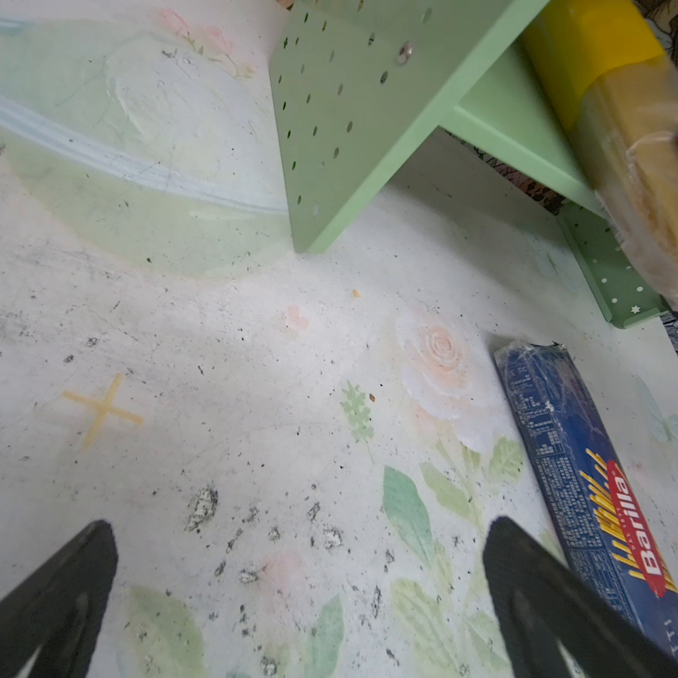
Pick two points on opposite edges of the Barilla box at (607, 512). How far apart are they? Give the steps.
Actual size: about 6.3 cm
Edge pixels: (558, 535), (636, 500)
Size in pixels = sqrt((636 - 558)^2 + (535 - 500)^2) = 85 px
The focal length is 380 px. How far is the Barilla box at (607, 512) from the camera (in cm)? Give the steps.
Depth = focal length * actual size / size in pixels = 380 * 6.3 / 85 = 28.2 cm
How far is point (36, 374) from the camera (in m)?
0.16
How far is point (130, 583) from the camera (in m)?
0.15
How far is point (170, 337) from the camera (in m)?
0.19
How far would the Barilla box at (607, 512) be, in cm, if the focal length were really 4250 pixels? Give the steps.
Depth = focal length * actual size / size in pixels = 4250 * 6.3 / 85 = 315.0 cm
